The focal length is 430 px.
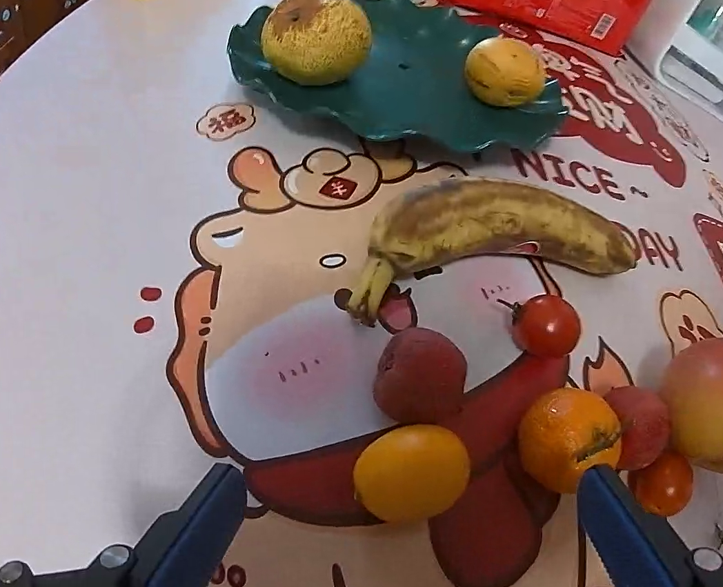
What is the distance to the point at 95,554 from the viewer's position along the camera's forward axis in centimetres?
10.6

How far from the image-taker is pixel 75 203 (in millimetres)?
184

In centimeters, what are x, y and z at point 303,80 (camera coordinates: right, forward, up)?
(-3.8, 23.7, 13.2)

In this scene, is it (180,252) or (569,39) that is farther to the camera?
(569,39)

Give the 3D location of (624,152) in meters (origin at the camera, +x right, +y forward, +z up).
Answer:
(0.219, 0.301, 0.131)

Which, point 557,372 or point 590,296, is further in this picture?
point 590,296

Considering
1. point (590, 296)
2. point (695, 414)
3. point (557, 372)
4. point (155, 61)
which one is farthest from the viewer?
point (155, 61)

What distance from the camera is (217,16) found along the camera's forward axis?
1.060ft

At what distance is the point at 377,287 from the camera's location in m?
0.162

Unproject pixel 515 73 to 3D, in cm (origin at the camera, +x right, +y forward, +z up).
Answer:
(9.6, 24.0, 14.9)

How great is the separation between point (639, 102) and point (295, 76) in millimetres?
409

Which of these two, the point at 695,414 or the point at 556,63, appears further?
the point at 556,63

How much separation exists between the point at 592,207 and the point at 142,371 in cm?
26.6

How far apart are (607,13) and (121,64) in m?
0.557

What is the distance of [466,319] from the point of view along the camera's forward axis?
179 millimetres

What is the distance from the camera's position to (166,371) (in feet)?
0.483

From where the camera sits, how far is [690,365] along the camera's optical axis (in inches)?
5.36

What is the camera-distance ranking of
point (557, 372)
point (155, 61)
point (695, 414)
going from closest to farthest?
1. point (695, 414)
2. point (557, 372)
3. point (155, 61)

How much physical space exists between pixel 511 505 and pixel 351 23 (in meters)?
0.261

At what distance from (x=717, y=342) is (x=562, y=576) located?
0.398 ft

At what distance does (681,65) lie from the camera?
433 mm

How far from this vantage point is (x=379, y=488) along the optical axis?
0.379ft

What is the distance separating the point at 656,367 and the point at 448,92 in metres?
0.222
